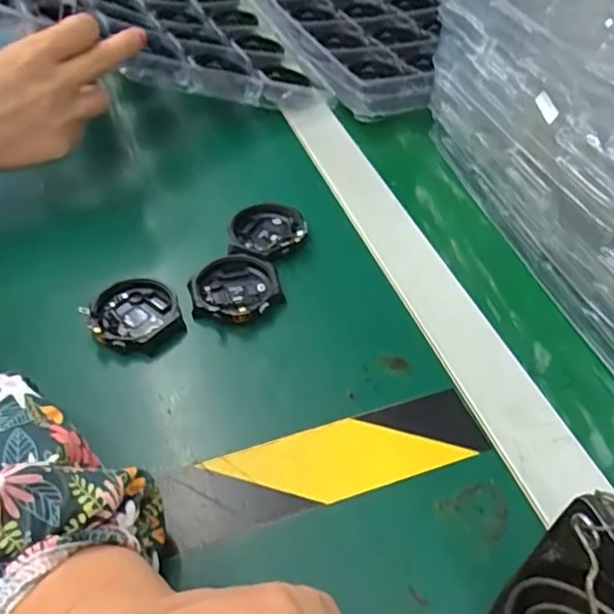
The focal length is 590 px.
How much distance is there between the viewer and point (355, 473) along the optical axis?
0.281 m

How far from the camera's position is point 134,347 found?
32.7cm

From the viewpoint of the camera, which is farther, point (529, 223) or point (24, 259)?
point (24, 259)

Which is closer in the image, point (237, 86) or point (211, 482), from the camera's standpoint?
point (211, 482)

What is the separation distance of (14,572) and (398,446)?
0.176 meters

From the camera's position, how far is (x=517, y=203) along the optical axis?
1.263 ft

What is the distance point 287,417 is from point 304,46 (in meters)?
0.450

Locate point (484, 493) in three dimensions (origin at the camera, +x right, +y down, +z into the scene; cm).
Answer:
(8.3, 8.7, 27.5)

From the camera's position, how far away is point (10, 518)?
18.7cm

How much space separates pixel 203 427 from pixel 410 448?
105 mm

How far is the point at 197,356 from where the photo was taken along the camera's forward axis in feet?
1.102

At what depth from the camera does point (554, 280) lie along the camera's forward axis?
36.9cm

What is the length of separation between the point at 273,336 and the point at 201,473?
95 millimetres

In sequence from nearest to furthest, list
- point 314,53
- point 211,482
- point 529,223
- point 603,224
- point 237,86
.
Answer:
1. point 211,482
2. point 603,224
3. point 529,223
4. point 237,86
5. point 314,53

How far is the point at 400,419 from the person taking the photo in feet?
0.997

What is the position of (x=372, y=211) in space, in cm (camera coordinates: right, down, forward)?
(4.7, -6.9, 42.6)

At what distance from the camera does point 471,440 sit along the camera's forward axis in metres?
0.294

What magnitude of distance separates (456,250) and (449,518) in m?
0.265

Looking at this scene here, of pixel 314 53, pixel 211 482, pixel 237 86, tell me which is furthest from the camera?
pixel 314 53

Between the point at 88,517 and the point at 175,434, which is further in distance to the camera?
the point at 175,434

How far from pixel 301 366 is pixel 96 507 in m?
0.148

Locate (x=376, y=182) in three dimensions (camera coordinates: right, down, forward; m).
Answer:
(0.051, -0.093, 0.439)

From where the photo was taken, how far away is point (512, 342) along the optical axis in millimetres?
423
